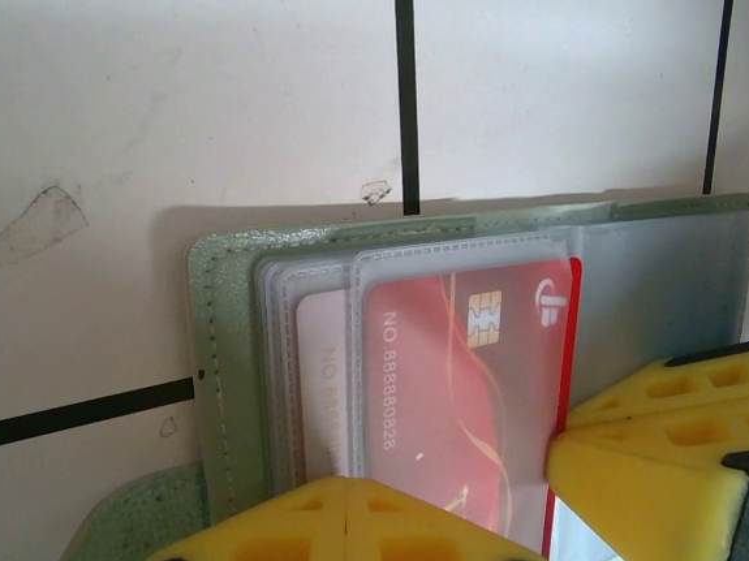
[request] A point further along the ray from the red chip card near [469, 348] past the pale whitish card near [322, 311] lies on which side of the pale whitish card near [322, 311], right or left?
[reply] left
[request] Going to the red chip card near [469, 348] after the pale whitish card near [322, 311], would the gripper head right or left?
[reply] right
